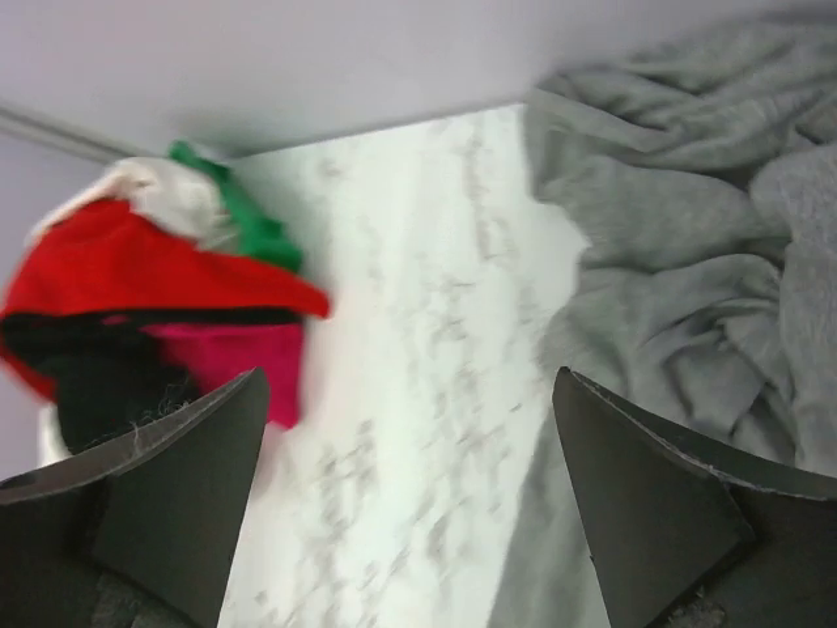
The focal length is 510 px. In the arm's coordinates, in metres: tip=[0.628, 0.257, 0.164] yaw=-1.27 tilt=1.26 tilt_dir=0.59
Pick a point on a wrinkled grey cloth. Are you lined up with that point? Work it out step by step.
Wrinkled grey cloth: pixel (687, 153)
Going straight down, the gripper lands at: (603, 417)
Gap right in the picture ≈ 0.060 m
Gap up in the picture ≈ 0.115 m
Picture right, in the arm's axes = (cos(yaw), sin(yaw)) = (cos(-1.27), sin(-1.27)) = (0.296, -0.955)
Picture up, in the arm's axes = (-sin(yaw), cos(yaw)) = (0.955, 0.296)
Move = gap right × picture right + gap up × picture up = 0.060 × (0.296, -0.955) + 0.115 × (0.955, 0.296) = (0.128, -0.023) m
Target = tip + move = (0.628, 0.257) + (0.128, -0.023) = (0.756, 0.234) m
Length of the move = √(0.128² + (-0.023)²) = 0.130 m
Lined up (within 0.02 m)? 0.130 ≥ 0.02, so no
